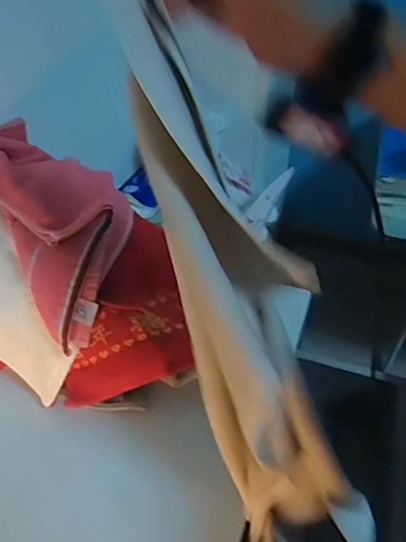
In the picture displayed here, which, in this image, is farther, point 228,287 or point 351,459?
point 351,459

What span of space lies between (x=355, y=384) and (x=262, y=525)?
15.38 inches

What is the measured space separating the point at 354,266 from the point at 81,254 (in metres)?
1.135

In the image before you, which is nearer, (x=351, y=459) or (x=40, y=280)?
(x=40, y=280)

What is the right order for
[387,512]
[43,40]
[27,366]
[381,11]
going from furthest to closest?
[43,40] → [387,512] → [27,366] → [381,11]

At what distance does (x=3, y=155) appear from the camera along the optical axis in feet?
2.245

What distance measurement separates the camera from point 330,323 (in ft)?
5.340

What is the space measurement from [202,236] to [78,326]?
283mm

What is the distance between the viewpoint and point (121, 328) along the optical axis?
0.633 m

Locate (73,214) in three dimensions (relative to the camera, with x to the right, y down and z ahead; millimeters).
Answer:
(-173, -76, 622)

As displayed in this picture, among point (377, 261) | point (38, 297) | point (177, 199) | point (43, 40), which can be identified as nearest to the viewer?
point (177, 199)

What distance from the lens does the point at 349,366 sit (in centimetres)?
163.6

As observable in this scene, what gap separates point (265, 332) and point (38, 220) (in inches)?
13.46

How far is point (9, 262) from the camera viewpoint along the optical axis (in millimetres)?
637

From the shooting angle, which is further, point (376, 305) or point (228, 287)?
point (376, 305)

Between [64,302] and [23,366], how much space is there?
0.139 m

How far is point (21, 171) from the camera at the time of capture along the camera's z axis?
0.720 m

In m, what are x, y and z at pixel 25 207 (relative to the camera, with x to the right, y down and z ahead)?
(-0.241, -0.087, 0.627)

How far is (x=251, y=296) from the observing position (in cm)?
43.0

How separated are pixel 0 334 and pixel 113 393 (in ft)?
0.580

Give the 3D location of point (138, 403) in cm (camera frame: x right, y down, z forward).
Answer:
(-8.9, 18.2, 65.1)

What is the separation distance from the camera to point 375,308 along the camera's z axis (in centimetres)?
155.0

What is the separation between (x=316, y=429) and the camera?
0.501 m
